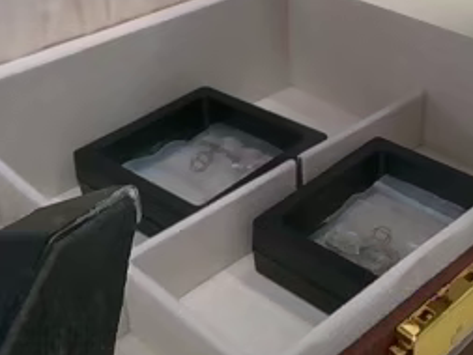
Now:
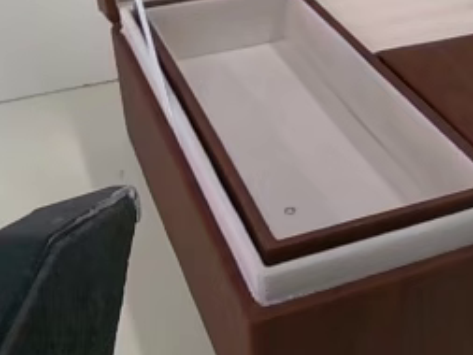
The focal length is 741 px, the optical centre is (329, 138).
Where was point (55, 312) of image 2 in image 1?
on the gripper
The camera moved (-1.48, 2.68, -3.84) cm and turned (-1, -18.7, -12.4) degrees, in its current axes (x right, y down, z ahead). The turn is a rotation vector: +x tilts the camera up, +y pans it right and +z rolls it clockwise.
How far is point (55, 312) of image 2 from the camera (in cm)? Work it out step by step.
Same point in image 1: it moves with the camera, so can't triangulate
Estimated depth ≈ 7.2 cm
